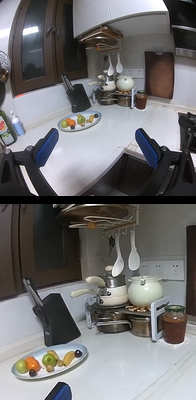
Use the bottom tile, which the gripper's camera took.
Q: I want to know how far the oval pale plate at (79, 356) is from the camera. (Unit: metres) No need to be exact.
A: 0.65 metres
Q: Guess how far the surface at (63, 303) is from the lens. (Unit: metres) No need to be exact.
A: 0.79 metres
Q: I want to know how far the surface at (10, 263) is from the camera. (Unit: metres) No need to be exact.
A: 0.75 metres
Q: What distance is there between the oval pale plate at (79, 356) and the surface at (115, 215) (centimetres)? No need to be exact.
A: 58 centimetres
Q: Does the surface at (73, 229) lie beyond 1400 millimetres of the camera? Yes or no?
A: No
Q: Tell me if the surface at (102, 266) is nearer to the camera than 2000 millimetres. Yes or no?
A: Yes
